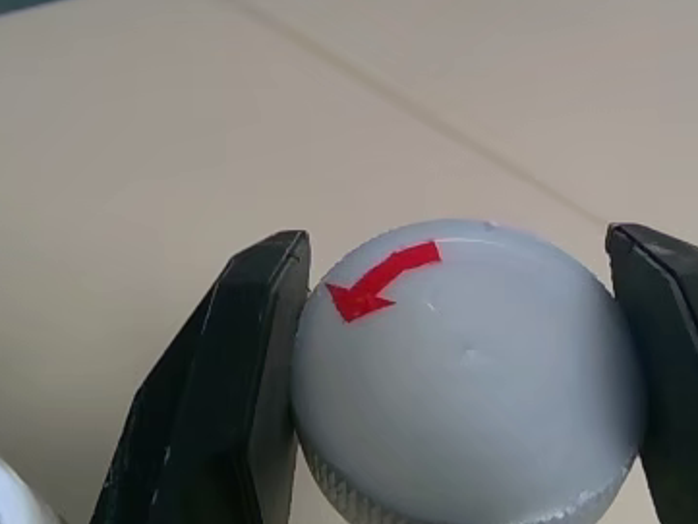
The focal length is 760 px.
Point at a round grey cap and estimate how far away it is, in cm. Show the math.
Pixel: (461, 393)
Opposite edges: (292, 377), (641, 405)
Span in the image = √((641 − 292)² + (405 − 377)²) = 350 px
Actual span ≈ 4.8 cm
Distance from the camera = focal length × actual span ÷ span in the image = 760 × 4.8 ÷ 350 = 10.4 cm
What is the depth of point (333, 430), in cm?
9.9
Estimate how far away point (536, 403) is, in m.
0.10
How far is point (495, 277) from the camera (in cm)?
11.3
